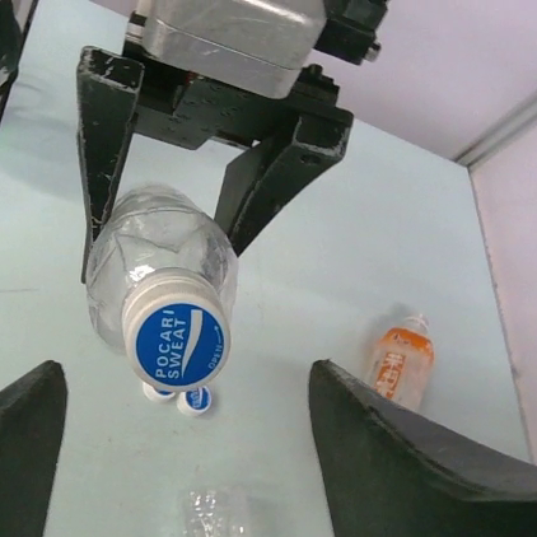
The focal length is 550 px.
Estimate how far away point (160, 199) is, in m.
0.229
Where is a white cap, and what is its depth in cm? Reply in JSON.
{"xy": [177, 340], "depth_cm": 15.0}
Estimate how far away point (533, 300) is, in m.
0.760
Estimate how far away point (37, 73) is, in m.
0.601
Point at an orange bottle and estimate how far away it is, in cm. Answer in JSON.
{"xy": [402, 356], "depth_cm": 58.1}
